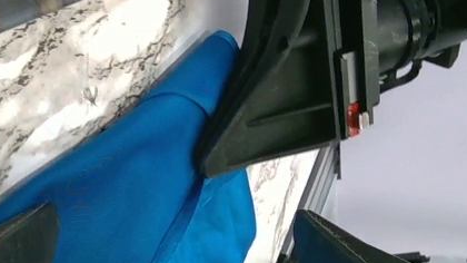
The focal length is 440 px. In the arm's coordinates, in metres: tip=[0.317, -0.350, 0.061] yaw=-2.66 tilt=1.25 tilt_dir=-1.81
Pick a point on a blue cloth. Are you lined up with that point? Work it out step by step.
Blue cloth: at (156, 237)
Where the gripper would land, going straight down: (82, 211)
Offset right in the image ≈ 0.046 m
Offset up in the image ≈ -0.021 m
Image right, in the arm's axes = (cos(yaw), sin(yaw)) = (cos(-2.66), sin(-2.66)) = (-0.886, -0.463)
Image up, in the arm's axes = (-sin(yaw), cos(yaw)) = (0.463, -0.886)
Move = offset right × image right + offset up × image up = 0.046 × (-0.886, -0.463) + (-0.021) × (0.463, -0.886) = (-0.050, -0.003) m
Target = tip + move = (0.317, -0.350) + (-0.050, -0.003) = (0.267, -0.353) m
Distance to move = √((-0.050)² + (-0.003)²) = 0.050 m
Lined up (within 0.02 m)? 0.050 ≥ 0.02, so no
